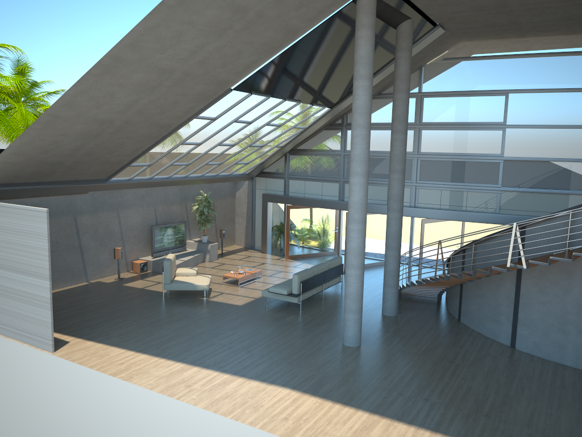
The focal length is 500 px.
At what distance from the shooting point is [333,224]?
19.1 m

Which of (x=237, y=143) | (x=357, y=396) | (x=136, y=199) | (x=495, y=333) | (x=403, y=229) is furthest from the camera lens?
(x=403, y=229)

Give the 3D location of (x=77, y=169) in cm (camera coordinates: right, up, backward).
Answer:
(-509, 116, -1202)

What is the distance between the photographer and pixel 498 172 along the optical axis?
14523 mm

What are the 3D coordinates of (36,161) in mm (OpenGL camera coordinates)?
(-5393, 1199, -10687)

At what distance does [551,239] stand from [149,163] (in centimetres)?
978

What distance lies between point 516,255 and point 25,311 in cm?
988

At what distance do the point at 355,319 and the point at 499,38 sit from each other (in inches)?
356

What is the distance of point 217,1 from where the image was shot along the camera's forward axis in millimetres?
7833

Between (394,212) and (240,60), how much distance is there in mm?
4959

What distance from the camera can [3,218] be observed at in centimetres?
997

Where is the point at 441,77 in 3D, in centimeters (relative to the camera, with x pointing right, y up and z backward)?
(446, 417, -1496)

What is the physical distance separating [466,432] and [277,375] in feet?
10.6

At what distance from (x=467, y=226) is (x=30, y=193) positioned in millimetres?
22628

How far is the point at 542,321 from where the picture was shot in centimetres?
988

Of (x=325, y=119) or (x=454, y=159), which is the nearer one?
(x=454, y=159)

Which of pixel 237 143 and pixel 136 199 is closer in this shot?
pixel 237 143

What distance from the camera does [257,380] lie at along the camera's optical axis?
869 centimetres

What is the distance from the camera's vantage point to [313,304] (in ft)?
42.7

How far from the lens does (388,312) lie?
40.3 ft

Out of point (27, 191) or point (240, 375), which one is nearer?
point (240, 375)

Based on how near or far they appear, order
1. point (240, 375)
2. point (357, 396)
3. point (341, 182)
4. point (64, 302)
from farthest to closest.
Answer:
point (341, 182) > point (64, 302) > point (240, 375) > point (357, 396)

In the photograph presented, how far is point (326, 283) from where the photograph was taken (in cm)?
1381
